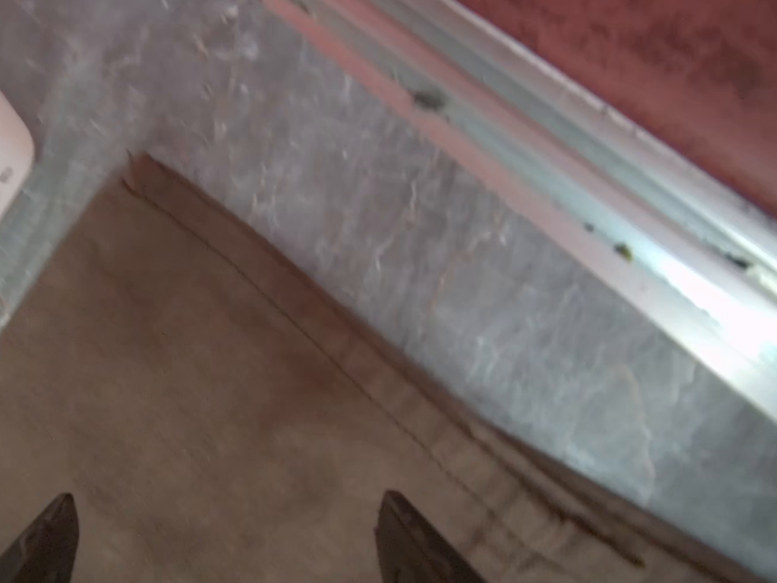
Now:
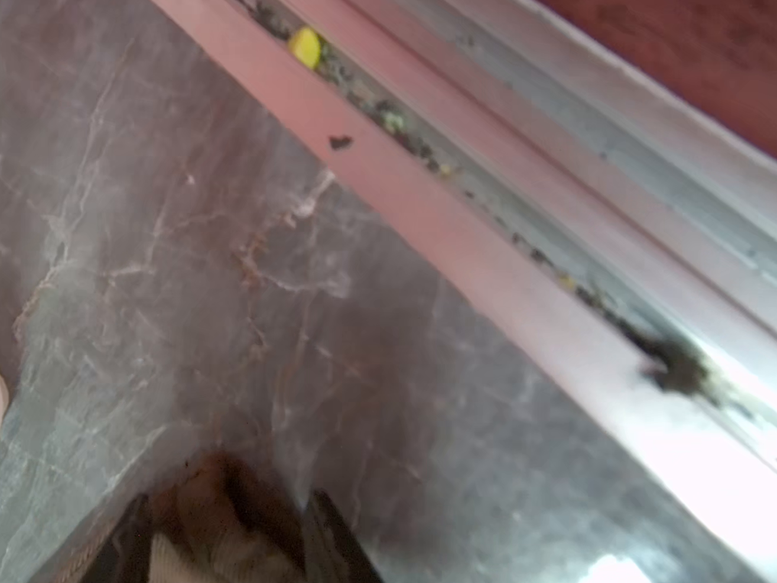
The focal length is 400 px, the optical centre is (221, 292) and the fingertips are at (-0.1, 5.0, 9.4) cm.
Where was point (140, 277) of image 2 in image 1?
[131, 65]
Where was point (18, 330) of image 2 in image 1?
[42, 114]
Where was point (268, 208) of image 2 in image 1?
[211, 14]
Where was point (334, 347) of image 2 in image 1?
[249, 85]
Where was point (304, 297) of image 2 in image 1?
[232, 60]
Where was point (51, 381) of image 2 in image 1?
[66, 144]
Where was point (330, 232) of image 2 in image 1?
[246, 22]
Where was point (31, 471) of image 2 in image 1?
[49, 210]
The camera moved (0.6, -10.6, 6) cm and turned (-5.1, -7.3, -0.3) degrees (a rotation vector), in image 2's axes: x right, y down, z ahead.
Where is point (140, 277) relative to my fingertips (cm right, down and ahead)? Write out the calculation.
Match in image 1: (131, 65)
Lens distortion: small, but non-square pixels can throw off triangulation
Depth ≈ 11.3 cm
Right of the camera = (x − centre x) × depth / focal length = (140 − 221) × 11.3 / 400 = -2.3 cm
Down from the camera = (y − centre y) × depth / focal length = (277 − 292) × 11.3 / 400 = -0.4 cm
Offset = (right, down, depth) − fingertips = (-2.3, -0.4, 11.3) − (-0.1, 5.0, 9.4) = (-2.2, -5.4, 1.9) cm
Between the fingers? no
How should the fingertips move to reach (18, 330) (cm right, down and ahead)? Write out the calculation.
Match in image 1: (42, 114)
Lens distortion: small, but non-square pixels can throw off triangulation
Depth ≈ 12.9 cm
Right of the camera = (x − centre x) × depth / focal length = (18 − 221) × 12.9 / 400 = -6.5 cm
Down from the camera = (y − centre y) × depth / focal length = (330 − 292) × 12.9 / 400 = 1.2 cm
Offset = (right, down, depth) − fingertips = (-6.5, 1.2, 12.9) − (-0.1, 5.0, 9.4) = (-6.4, -3.8, 3.5) cm
Between the fingers? no
